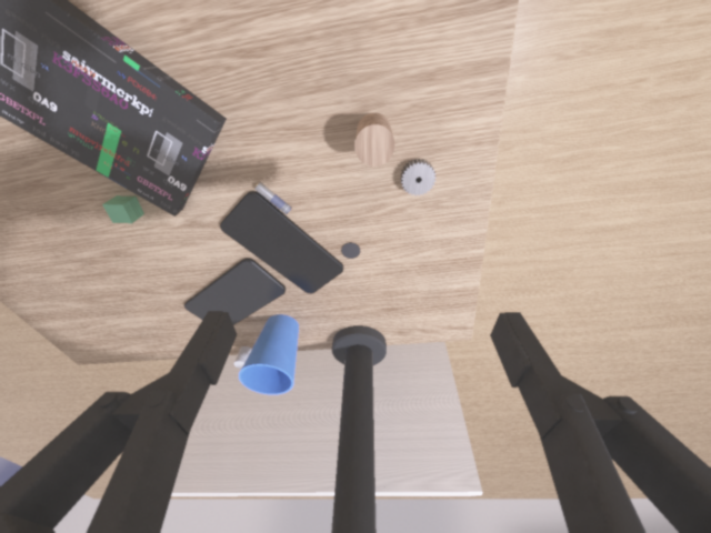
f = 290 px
Which has the lower depth value, the phone at pixel [280, 243] or the gear at pixel [418, 182]? Answer in a sentence. For the phone at pixel [280, 243] versus the gear at pixel [418, 182], closer to the camera is the gear.
what's the real distance the phone at pixel [280, 243] to the cube at pixel [123, 209]
Report lengths in millimetres. Answer in a sentence. Going straight from the phone at pixel [280, 243] to the cube at pixel [123, 209] covers 173 millimeters.
From where this photo was taken, how far away is the point at [278, 185], in millimetres? Answer in a sentence. The image puts the point at [278, 185] at a depth of 328 millimeters.
How far is the gear at pixel [418, 182] away from the box at pixel [102, 101], in millimetres? Answer in a sentence. Between the gear at pixel [418, 182] and the box at pixel [102, 101], the distance is 302 millimeters.
